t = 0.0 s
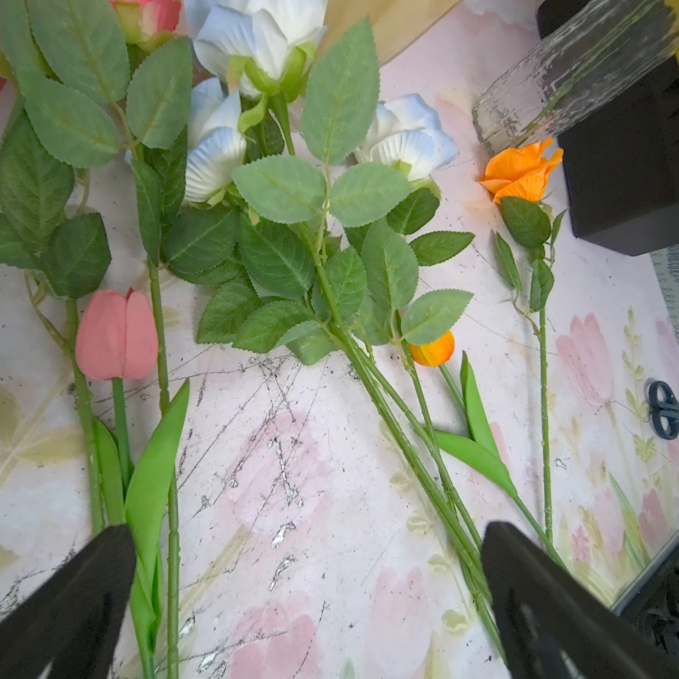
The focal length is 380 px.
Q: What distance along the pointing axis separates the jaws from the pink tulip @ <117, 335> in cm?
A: 9.7 centimeters
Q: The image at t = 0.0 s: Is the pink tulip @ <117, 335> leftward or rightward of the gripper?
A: left
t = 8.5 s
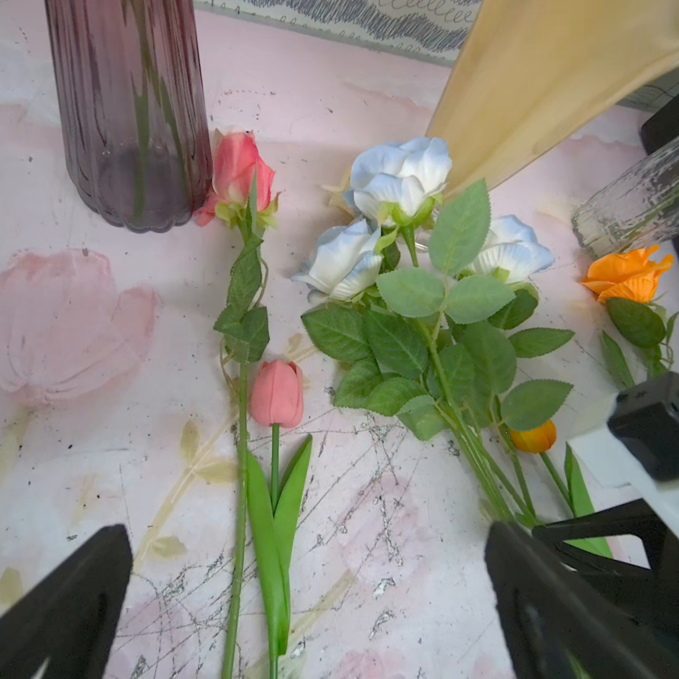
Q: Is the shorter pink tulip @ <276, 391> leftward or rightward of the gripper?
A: left
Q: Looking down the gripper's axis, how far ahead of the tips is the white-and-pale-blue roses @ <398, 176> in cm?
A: 21.2 centimeters
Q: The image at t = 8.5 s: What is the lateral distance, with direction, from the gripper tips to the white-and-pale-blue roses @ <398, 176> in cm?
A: right: 6.1 centimeters
